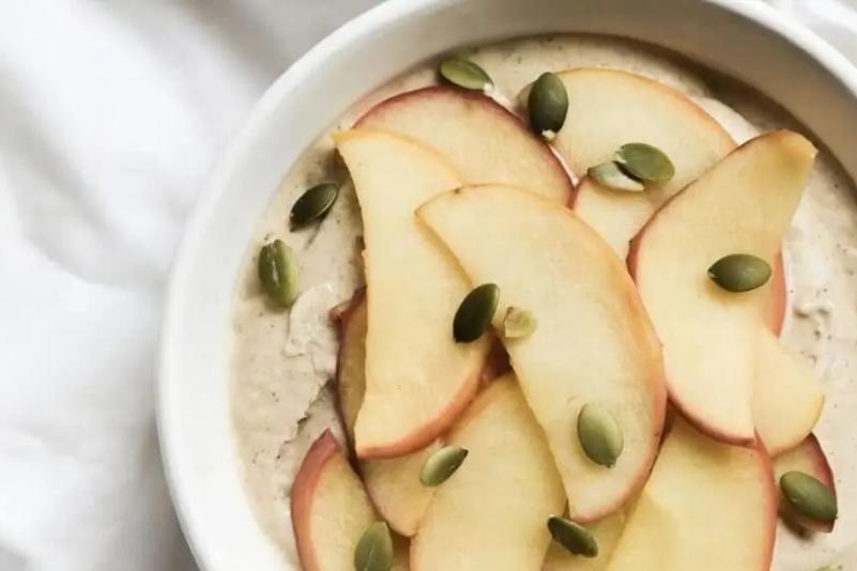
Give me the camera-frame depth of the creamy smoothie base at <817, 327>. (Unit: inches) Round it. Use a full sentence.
In camera coordinates, the creamy smoothie base at <817, 327> has a depth of 16 inches.
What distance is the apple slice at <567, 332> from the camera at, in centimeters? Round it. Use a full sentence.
The range from the camera to the apple slice at <567, 332> is 38 centimeters.
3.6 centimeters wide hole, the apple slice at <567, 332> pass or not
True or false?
true
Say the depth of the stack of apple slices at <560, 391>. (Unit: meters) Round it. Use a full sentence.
From where the picture was taken, the stack of apple slices at <560, 391> is about 0.38 meters away.
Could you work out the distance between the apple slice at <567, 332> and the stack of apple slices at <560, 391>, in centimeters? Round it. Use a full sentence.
Going straight from the apple slice at <567, 332> to the stack of apple slices at <560, 391> covers 1 centimeter.
